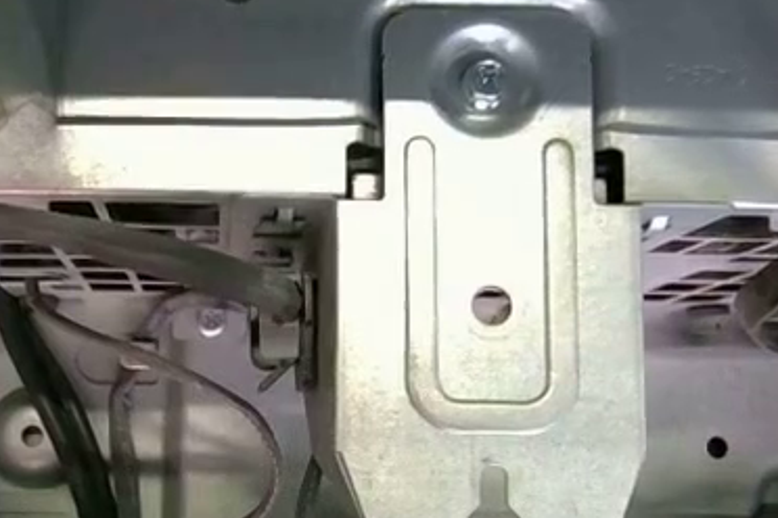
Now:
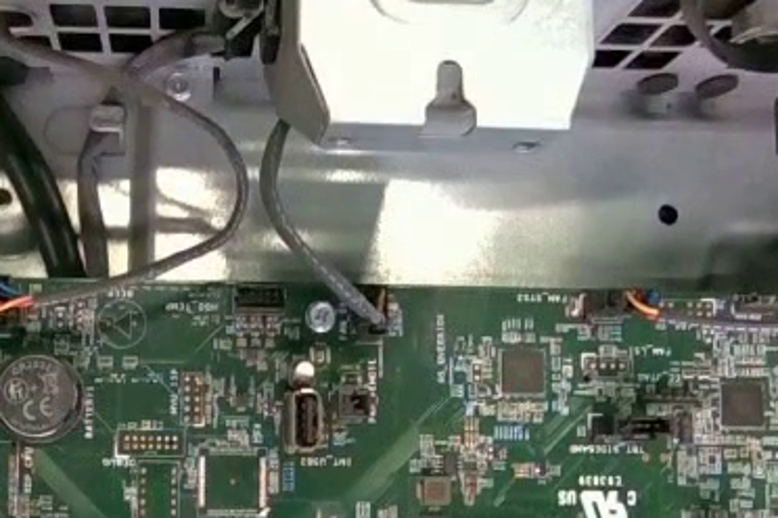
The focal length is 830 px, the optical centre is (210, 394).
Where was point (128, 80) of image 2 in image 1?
[160, 318]
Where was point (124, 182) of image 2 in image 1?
[156, 414]
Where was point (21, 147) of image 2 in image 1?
[52, 386]
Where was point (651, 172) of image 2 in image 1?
[700, 404]
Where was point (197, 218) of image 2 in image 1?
[231, 455]
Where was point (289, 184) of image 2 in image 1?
hidden
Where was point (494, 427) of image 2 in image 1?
out of view
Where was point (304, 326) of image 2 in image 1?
out of view
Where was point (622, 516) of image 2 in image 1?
out of view
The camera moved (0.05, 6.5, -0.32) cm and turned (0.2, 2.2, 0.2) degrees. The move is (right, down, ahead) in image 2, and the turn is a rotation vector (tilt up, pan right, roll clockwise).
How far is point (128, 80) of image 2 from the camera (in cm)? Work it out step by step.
Same point in image 1: (160, 318)
Lens distortion: small
Without the rotation = (160, 318) rotated by (-0.2, -2.2, -0.2) degrees = (128, 321)
Shift in y = 321 − 80 = 241 px
Pixels from centre = 321 − 394 = -73 px
Depth = (focal length × move down − pixels from centre × move ahead) ÷ shift = (830 × 6.5 − (-73) × (-0.32)) ÷ 241 = (5395 − 23.36) ÷ 241 = 5371.64 ÷ 241 = 22.3 cm
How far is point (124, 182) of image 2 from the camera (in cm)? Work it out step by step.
Same point in image 1: (156, 414)
Lens distortion: small
Without the rotation = (156, 414) rotated by (-0.2, -2.2, -0.2) degrees = (124, 417)
Shift in y = 417 − 182 = 235 px
Pixels from centre = 417 − 394 = 23 px
Depth = (focal length × move down − pixels from centre × move ahead) ÷ shift = (830 × 6.5 − 23 × (-0.32)) ÷ 235 = (5395 − (-7.36)) ÷ 235 = 5402.36 ÷ 235 = 23.0 cm
